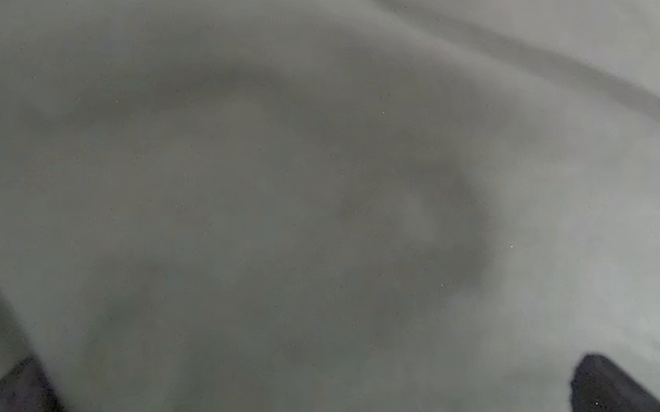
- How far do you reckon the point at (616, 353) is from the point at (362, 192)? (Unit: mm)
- 78 millimetres
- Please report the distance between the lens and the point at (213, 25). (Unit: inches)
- 3.8 inches
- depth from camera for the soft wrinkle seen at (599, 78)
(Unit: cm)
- 12.3 centimetres
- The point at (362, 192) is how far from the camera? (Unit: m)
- 0.113 metres
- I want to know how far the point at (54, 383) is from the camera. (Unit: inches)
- 4.0 inches
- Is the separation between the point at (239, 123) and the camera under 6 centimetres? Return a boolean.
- false
